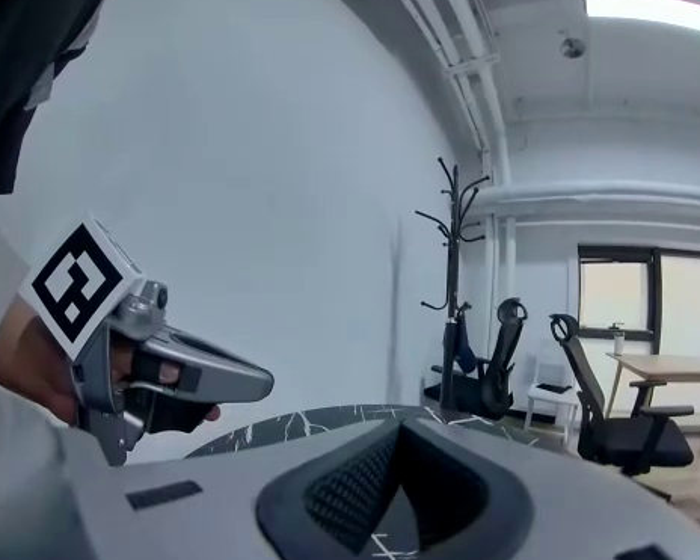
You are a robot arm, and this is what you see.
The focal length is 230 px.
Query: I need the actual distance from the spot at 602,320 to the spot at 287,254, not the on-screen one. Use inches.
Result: 107.5 inches
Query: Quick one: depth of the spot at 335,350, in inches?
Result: 34.8 inches
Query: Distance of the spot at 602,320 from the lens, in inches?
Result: 52.7 inches
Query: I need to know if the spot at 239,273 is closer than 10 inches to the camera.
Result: No
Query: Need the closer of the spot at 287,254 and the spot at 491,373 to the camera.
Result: The spot at 287,254
